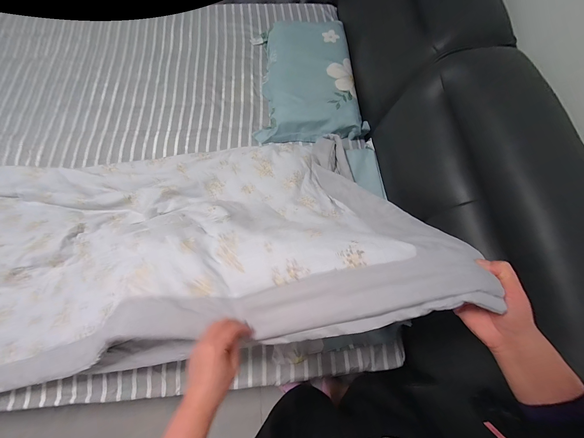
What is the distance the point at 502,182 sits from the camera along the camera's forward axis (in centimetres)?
62.9

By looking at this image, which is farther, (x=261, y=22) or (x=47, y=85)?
(x=261, y=22)

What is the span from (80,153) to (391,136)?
118.4 centimetres

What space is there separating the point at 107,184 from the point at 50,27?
985 millimetres

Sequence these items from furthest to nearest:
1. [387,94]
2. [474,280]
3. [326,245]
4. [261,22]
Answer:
[261,22] > [387,94] > [326,245] > [474,280]

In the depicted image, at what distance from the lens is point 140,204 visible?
2.928ft

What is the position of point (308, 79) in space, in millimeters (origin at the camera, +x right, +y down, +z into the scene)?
(72, -609, 1109)

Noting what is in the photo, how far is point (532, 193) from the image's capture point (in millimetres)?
575

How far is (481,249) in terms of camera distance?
2.116ft

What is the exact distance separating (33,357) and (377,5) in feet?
6.04

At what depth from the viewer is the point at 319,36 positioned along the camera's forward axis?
1179 millimetres

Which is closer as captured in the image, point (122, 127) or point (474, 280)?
point (474, 280)

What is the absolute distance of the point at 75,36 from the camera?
122.5 cm

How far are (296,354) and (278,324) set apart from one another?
1.499ft

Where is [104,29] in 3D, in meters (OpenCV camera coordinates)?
(-0.929, -0.941, 1.257)

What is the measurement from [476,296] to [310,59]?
3.870 feet

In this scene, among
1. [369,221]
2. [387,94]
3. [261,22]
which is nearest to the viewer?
[369,221]

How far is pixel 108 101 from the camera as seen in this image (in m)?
1.11

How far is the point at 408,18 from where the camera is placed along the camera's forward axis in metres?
1.02

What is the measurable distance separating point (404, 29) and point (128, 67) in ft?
4.02

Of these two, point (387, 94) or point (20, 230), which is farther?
point (387, 94)

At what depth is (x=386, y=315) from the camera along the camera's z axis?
341 millimetres

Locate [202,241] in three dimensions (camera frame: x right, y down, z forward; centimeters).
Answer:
(-19.0, 4.7, 53.6)
